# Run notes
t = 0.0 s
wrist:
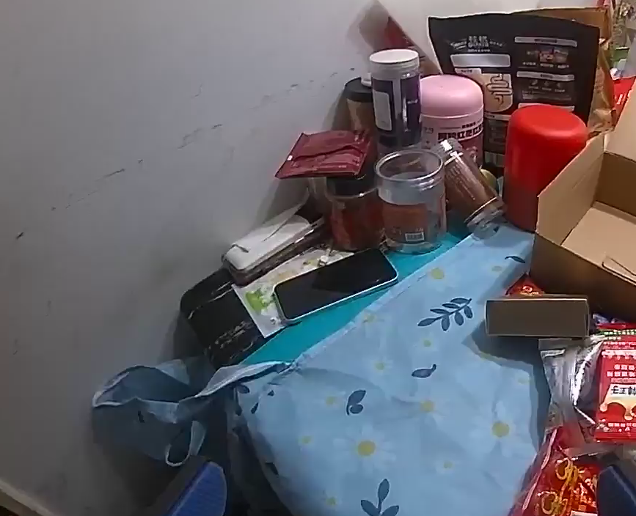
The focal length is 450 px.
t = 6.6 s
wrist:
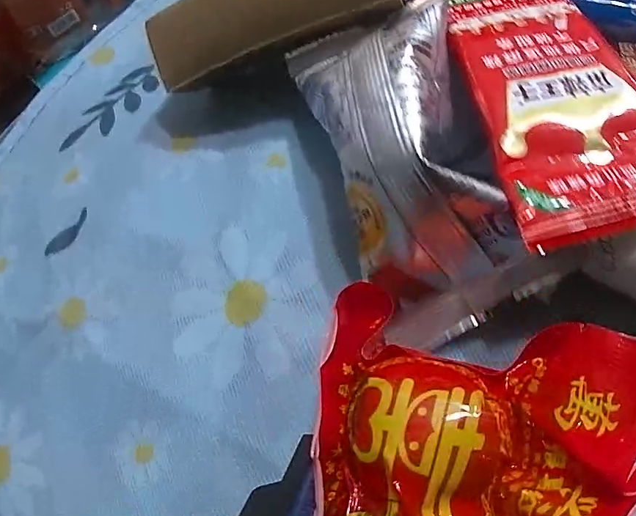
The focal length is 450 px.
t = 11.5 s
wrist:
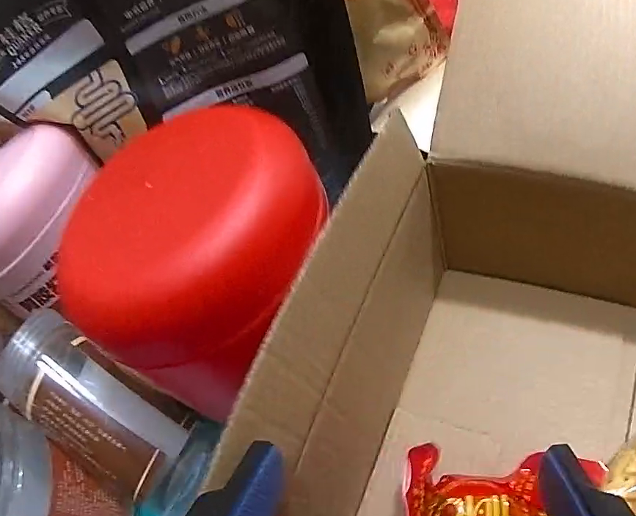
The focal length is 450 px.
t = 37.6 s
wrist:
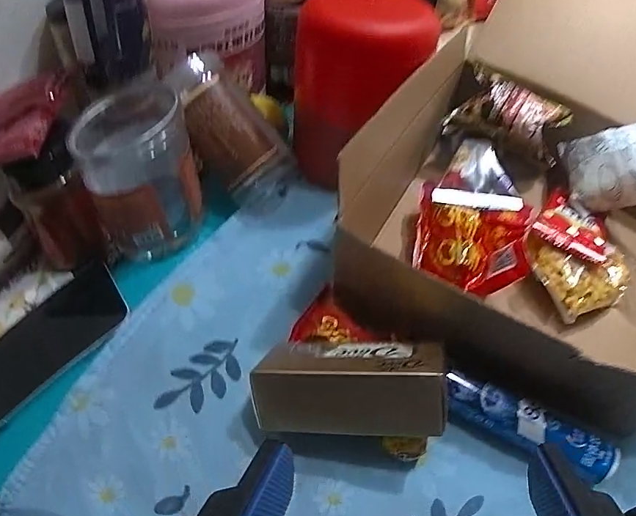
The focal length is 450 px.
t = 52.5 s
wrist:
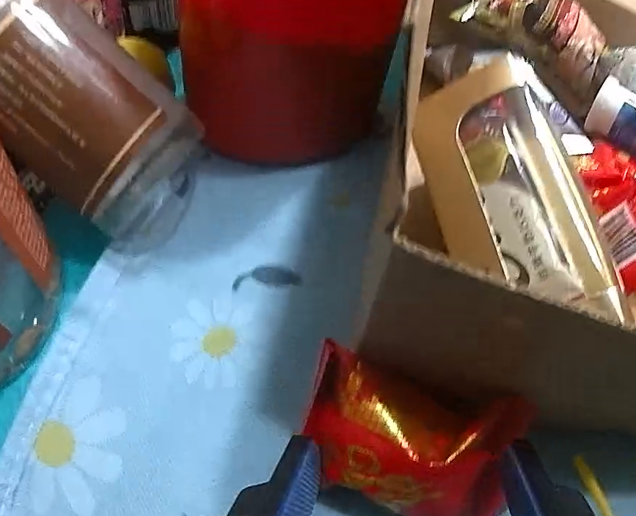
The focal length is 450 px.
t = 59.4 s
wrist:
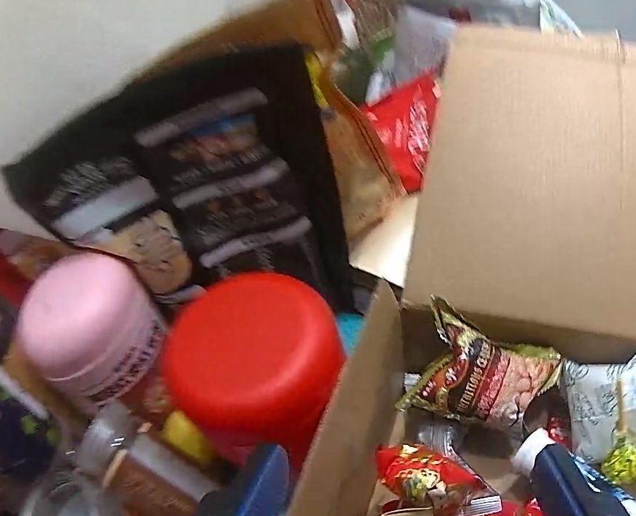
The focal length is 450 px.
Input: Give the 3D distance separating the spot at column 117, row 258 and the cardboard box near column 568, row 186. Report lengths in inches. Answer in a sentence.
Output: The distance of the spot at column 117, row 258 from the cardboard box near column 568, row 186 is about 12.7 inches.
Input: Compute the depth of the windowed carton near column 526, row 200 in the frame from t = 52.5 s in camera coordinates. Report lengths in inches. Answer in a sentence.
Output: The camera is separated from the windowed carton near column 526, row 200 in the frame from t = 52.5 s by 4.5 inches.
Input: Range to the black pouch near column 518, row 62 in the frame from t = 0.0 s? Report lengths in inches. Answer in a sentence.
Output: The camera's distance to the black pouch near column 518, row 62 in the frame from t = 0.0 s comes out to 21.5 inches.
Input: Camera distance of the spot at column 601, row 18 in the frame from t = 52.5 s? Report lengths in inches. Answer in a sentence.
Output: The spot at column 601, row 18 in the frame from t = 52.5 s sits 8.0 inches from the camera.
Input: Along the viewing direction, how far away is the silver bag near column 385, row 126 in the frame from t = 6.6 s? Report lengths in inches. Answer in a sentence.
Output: The camera sees the silver bag near column 385, row 126 in the frame from t = 6.6 s at a depth of 4.5 inches.
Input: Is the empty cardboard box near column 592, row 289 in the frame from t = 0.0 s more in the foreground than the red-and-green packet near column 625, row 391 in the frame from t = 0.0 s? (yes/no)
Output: No
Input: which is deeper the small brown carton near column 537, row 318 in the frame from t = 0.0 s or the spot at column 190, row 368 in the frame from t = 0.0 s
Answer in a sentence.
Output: From the camera's viewpoint, the farther of the small brown carton near column 537, row 318 in the frame from t = 0.0 s and the spot at column 190, row 368 in the frame from t = 0.0 s is the spot at column 190, row 368 in the frame from t = 0.0 s.
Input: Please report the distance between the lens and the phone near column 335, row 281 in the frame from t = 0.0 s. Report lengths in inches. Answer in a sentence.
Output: The camera is separated from the phone near column 335, row 281 in the frame from t = 0.0 s by 21.2 inches.
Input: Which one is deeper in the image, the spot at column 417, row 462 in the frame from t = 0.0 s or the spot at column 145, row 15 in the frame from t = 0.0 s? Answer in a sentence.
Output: As for the spot at column 145, row 15 in the frame from t = 0.0 s and the spot at column 417, row 462 in the frame from t = 0.0 s, the farther away is the spot at column 145, row 15 in the frame from t = 0.0 s.
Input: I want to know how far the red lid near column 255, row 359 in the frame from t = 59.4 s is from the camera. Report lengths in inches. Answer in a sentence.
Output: Seen from the camera, the red lid near column 255, row 359 in the frame from t = 59.4 s lies at a depth of 8.5 inches.
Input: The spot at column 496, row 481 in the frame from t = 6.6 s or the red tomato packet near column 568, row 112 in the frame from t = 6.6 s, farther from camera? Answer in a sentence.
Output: Of the spot at column 496, row 481 in the frame from t = 6.6 s and the red tomato packet near column 568, row 112 in the frame from t = 6.6 s, the more remote from the camera is the red tomato packet near column 568, row 112 in the frame from t = 6.6 s.
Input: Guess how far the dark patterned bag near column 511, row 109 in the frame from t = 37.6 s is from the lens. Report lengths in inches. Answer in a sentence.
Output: Looking through the camera, the dark patterned bag near column 511, row 109 in the frame from t = 37.6 s is about 12.5 inches away.
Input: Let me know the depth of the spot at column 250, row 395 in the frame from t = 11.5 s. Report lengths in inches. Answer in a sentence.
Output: From the lens, the spot at column 250, row 395 in the frame from t = 11.5 s is about 4.6 inches away.
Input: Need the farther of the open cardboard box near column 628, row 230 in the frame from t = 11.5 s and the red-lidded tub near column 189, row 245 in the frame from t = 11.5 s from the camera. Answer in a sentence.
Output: Of the open cardboard box near column 628, row 230 in the frame from t = 11.5 s and the red-lidded tub near column 189, row 245 in the frame from t = 11.5 s, the one sitting further away is the open cardboard box.
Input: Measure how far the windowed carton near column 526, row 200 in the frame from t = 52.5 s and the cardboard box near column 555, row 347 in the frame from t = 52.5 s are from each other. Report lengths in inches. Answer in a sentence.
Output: The real-world distance between the windowed carton near column 526, row 200 in the frame from t = 52.5 s and the cardboard box near column 555, row 347 in the frame from t = 52.5 s is approximately 1.7 inches.
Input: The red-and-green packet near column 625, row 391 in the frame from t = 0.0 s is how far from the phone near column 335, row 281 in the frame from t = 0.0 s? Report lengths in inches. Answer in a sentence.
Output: The real-world distance between the phone near column 335, row 281 in the frame from t = 0.0 s and the red-and-green packet near column 625, row 391 in the frame from t = 0.0 s is approximately 13.5 inches.
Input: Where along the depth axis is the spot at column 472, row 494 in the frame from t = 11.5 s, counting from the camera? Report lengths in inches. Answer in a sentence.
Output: The spot at column 472, row 494 in the frame from t = 11.5 s sits 6.0 inches from the camera.
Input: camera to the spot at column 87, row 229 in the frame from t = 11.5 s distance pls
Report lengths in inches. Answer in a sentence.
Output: The spot at column 87, row 229 in the frame from t = 11.5 s sits 5.5 inches from the camera.
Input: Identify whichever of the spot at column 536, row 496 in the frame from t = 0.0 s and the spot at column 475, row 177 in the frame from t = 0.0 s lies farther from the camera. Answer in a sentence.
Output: In terms of distance to the camera, between the spot at column 536, row 496 in the frame from t = 0.0 s and the spot at column 475, row 177 in the frame from t = 0.0 s the larger belongs to the spot at column 475, row 177 in the frame from t = 0.0 s.
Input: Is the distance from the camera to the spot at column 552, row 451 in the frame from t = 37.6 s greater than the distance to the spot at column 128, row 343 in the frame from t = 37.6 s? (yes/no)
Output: No
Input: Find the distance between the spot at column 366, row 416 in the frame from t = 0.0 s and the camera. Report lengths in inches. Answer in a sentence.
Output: The range from the camera to the spot at column 366, row 416 in the frame from t = 0.0 s is 15.5 inches.
